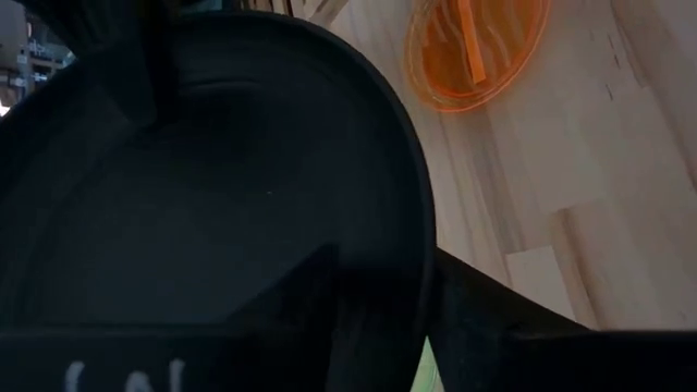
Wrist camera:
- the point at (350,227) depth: 125 millimeters
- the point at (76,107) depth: 160 millimeters
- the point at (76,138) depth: 163 millimeters
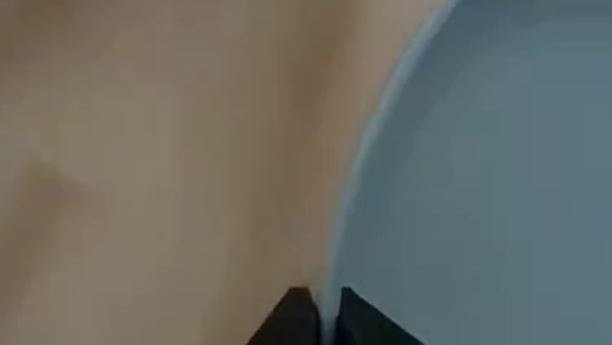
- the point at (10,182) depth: 180 millimeters
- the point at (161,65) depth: 223 millimeters
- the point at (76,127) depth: 198 millimeters
